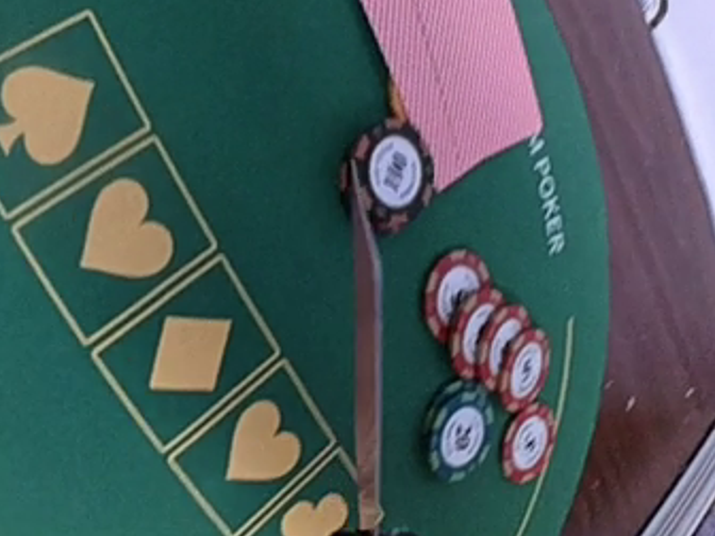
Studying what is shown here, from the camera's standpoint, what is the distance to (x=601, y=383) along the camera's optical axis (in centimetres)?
38.7

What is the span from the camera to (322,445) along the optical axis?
0.27 m

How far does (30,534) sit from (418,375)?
16.4 centimetres

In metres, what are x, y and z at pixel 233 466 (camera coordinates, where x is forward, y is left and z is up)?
(0.247, 0.043, -0.071)

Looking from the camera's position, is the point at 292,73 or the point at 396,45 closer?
the point at 292,73

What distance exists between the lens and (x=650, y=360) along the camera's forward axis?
1.411ft

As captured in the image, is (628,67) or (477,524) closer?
(477,524)

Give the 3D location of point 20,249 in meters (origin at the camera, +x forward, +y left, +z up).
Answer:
(0.196, 0.099, 0.003)

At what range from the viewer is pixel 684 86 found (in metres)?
0.46

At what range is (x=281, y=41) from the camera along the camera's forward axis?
247mm

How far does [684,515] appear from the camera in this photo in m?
0.44

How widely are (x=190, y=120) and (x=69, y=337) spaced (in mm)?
80

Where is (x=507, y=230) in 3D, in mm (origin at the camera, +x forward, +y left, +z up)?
(328, -69, 17)

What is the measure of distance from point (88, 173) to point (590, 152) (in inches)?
10.35

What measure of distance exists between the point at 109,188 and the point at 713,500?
0.44 meters

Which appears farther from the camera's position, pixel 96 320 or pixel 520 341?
pixel 520 341

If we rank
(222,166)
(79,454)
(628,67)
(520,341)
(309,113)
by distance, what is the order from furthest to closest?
(628,67), (520,341), (309,113), (222,166), (79,454)

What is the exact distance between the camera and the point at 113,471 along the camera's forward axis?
0.717 feet

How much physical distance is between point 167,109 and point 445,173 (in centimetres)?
12.3

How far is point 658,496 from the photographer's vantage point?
0.45 meters

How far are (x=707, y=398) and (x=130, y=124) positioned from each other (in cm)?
45.9

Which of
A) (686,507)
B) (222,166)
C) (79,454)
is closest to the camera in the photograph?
(79,454)

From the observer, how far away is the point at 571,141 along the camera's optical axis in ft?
1.17
